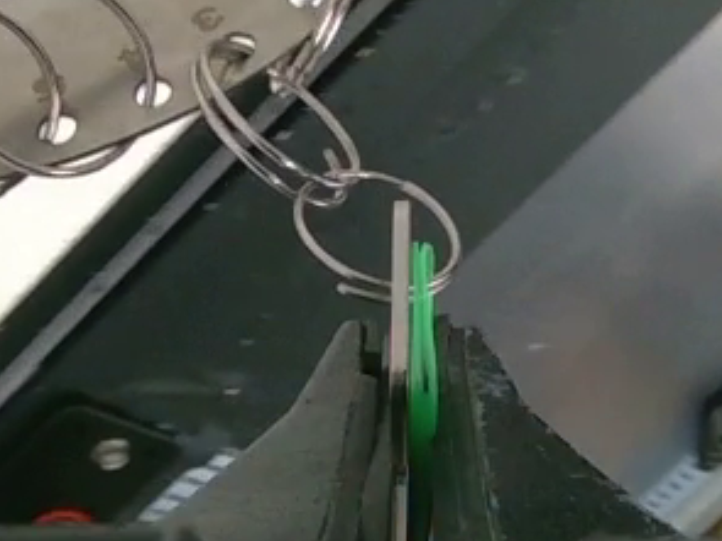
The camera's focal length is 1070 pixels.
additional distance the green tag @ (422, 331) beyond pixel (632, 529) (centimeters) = 4.6
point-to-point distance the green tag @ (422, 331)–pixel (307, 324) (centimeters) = 35.5
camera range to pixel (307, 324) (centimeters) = 47.8
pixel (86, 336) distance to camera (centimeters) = 43.3
